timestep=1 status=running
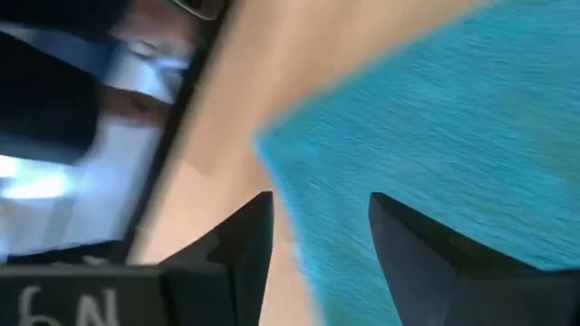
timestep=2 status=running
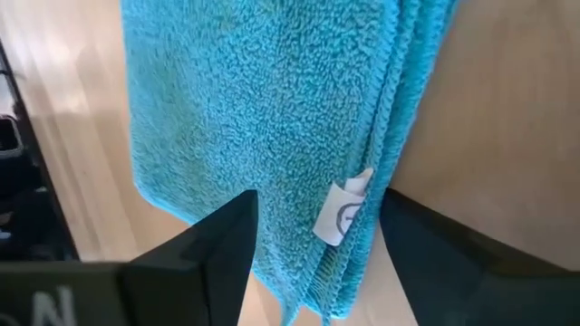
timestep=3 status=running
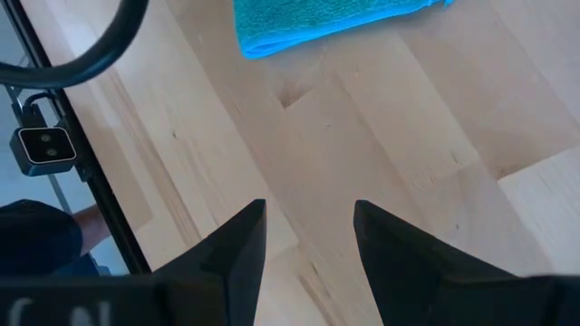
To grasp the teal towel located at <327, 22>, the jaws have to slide right.
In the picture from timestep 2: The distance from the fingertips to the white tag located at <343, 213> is 1.8 centimeters.
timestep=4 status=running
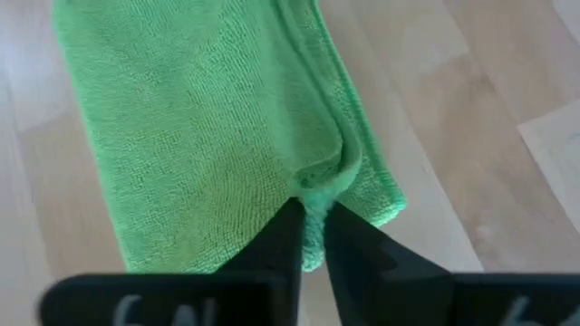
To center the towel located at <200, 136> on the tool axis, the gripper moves 6.1 centimeters left and 1.1 centimeters up.
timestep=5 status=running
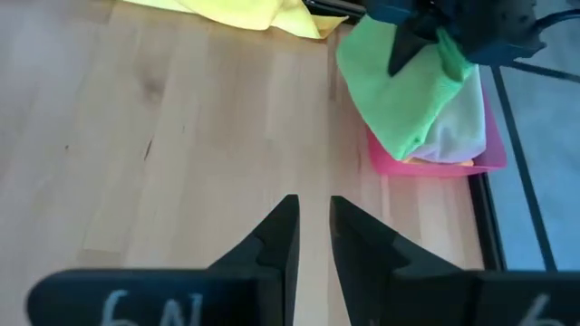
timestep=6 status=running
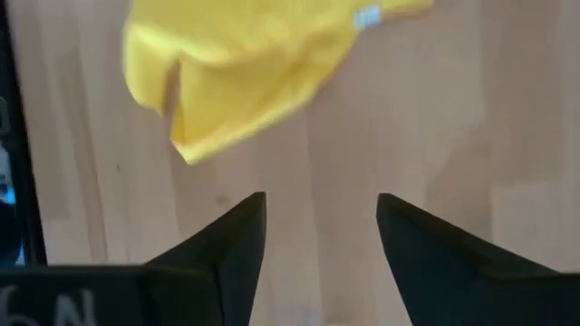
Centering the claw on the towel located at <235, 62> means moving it 5.9 centimeters left and 4.6 centimeters up.
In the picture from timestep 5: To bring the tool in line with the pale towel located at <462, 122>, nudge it right.
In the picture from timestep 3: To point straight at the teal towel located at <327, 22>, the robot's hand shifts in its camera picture up.
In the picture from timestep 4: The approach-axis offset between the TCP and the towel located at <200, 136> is 6.6 centimeters.
